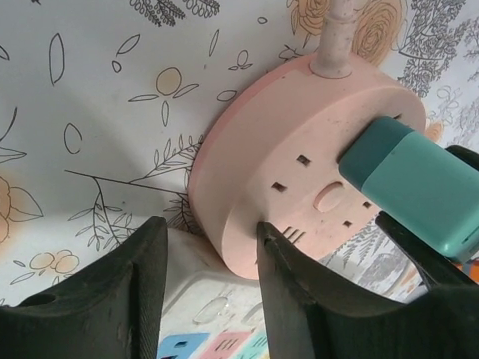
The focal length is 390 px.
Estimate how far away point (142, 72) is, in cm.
11.4
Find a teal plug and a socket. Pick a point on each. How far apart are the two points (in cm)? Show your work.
Teal plug: at (445, 201), depth ≈ 11.7 cm
Socket: at (265, 165), depth ≈ 12.7 cm
Gap across the image ≈ 5.4 cm
Depth gap = 12.7 − 11.7 = 1.0 cm
Straight-line distance = √(gap across the image² + depth gap²) = √(5.4² + 1.0²) = 5.5 cm
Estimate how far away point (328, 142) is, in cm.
13.4
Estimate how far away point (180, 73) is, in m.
0.12
